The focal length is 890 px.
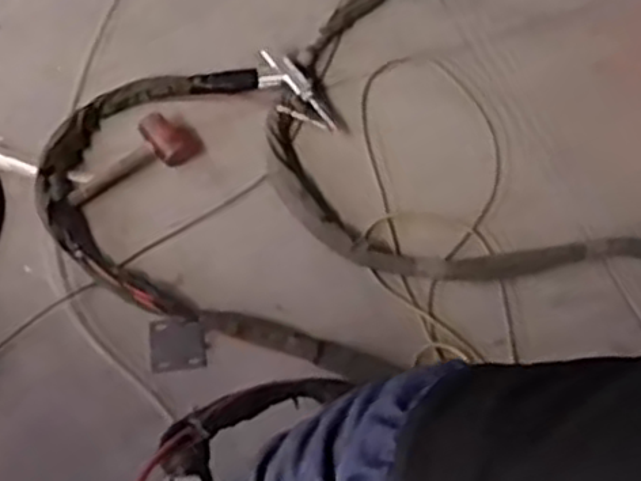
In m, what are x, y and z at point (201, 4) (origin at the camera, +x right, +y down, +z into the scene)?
(-0.282, -0.560, 2.106)

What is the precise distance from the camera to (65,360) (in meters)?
1.647

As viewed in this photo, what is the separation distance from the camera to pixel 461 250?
6.073ft

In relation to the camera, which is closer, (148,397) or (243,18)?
(148,397)

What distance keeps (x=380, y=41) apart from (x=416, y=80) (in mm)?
138

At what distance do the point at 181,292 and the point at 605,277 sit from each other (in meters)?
0.886

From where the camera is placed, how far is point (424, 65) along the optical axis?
208.3cm

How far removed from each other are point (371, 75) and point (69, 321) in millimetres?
877

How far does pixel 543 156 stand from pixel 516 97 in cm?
17.6

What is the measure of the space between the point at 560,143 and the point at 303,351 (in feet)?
2.735

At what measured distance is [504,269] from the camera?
1.857m

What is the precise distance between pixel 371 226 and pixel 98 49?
29.18 inches

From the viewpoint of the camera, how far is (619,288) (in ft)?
6.204

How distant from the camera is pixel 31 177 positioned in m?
1.808

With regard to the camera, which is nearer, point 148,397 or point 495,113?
point 148,397

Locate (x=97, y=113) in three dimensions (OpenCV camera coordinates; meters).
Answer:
(-0.481, -0.274, 1.909)

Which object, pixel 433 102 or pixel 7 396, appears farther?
pixel 433 102

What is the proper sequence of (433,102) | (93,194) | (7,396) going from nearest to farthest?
(7,396) < (93,194) < (433,102)

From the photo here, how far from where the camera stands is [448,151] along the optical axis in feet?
6.487

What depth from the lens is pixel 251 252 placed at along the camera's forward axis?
1.805 meters

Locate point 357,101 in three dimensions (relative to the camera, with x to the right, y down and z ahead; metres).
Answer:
(0.085, -0.315, 2.009)

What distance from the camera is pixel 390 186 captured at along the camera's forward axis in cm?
193.0

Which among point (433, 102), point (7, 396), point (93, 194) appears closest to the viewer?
point (7, 396)
